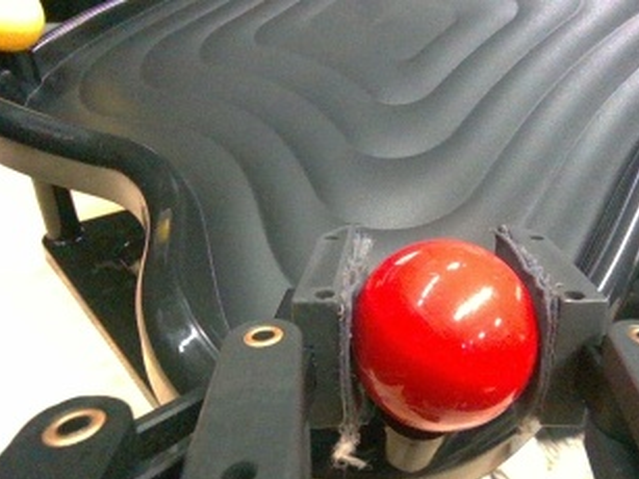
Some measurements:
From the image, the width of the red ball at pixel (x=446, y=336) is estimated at 3.3 cm.
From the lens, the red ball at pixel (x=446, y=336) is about 7.5 cm away.
